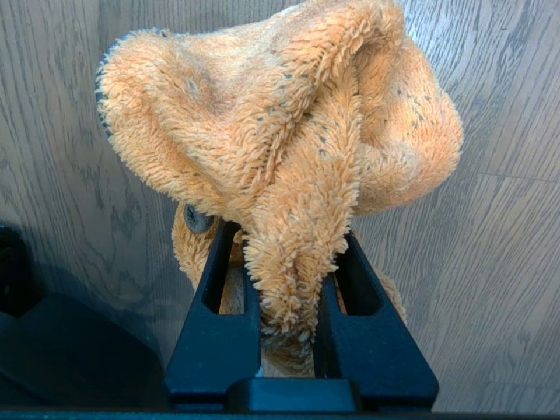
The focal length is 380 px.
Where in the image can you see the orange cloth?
[282,116]

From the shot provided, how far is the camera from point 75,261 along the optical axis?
47.4 cm

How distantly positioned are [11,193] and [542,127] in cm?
60.1

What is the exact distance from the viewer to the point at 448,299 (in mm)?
500

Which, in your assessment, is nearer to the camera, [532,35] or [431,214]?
[532,35]

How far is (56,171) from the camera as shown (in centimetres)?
42.1

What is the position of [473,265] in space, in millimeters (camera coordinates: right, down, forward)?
(235, 68, 477)

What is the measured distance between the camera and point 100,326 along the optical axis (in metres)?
0.450

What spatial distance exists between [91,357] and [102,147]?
0.236m

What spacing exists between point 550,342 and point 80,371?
0.601 m

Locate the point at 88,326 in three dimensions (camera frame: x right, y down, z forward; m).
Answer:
(-0.231, 0.141, 0.433)

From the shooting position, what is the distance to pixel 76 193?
43.2 cm

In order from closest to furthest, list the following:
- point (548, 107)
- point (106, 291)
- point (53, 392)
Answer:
1. point (53, 392)
2. point (548, 107)
3. point (106, 291)

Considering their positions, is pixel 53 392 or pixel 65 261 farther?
pixel 65 261

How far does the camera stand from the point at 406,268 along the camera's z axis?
0.472m

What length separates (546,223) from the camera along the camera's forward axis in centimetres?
45.7

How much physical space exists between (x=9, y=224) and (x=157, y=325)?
234mm

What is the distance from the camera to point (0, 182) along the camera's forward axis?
0.427 metres
